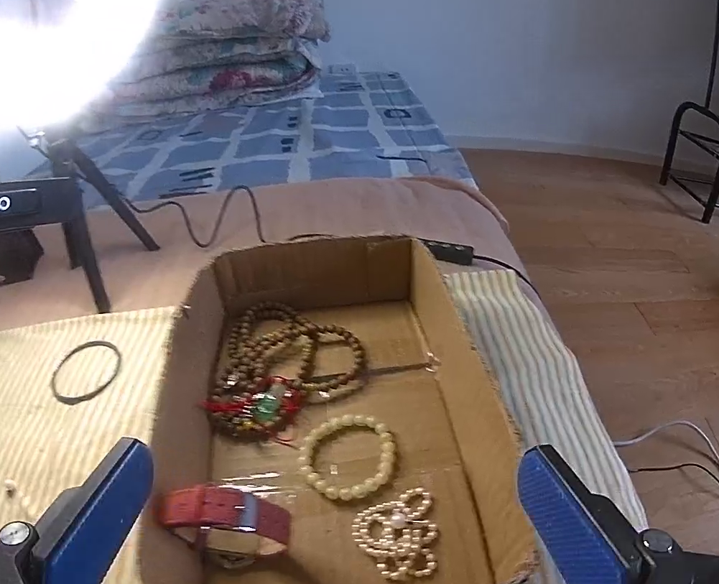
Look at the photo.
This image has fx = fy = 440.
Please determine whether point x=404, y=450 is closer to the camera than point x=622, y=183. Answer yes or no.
Yes.
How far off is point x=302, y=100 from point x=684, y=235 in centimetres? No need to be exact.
About 125 centimetres.
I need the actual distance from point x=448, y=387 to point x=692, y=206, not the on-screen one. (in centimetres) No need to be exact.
About 166 centimetres.
